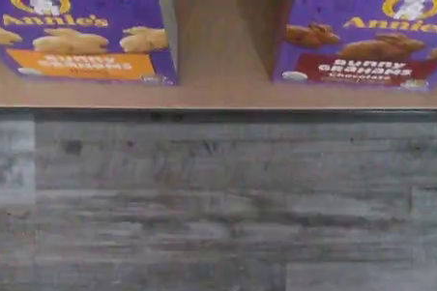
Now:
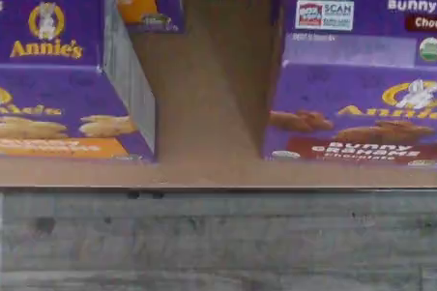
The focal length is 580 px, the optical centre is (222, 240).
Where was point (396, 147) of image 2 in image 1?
[392, 64]
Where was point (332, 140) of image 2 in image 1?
[337, 57]
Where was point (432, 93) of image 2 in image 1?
[423, 3]
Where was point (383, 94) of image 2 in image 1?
[383, 4]
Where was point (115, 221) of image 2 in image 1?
[137, 145]
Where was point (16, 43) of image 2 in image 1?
out of view
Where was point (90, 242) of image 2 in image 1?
[115, 163]
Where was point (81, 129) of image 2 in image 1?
[121, 42]
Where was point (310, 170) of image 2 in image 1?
[315, 93]
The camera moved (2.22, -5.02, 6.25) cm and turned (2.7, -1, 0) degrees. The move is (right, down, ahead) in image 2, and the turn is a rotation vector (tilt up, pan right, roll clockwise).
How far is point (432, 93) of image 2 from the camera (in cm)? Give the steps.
Same point in image 1: (423, 3)
Lens distortion: small
Corrected for the turn = (423, 3) rotated by (-2.7, 1, 0) degrees = (431, 33)
Shift in y = 33 − 93 = -60 px
Pixels from centre = 33 − 240 = -207 px
Depth = (focal length × move down − pixels from centre × move ahead) ÷ shift = (580 × (-5.02) − (-207) × 6.25) ÷ (-60) = (-2911.6 − (-1293.75)) ÷ (-60) = -1617.85 ÷ (-60) = 27.0 cm
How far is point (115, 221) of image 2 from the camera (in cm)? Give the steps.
Same point in image 1: (137, 145)
Lens distortion: small
Corrected for the turn = (137, 145) rotated by (-2.7, 1, 0) degrees = (148, 173)
Shift in y = 173 − 221 = -48 px
Pixels from centre = 173 − 240 = -67 px
Depth = (focal length × move down − pixels from centre × move ahead) ÷ shift = (580 × (-5.02) − (-67) × 6.25) ÷ (-48) = (-2911.6 − (-418.75)) ÷ (-48) = -2492.85 ÷ (-48) = 51.9 cm
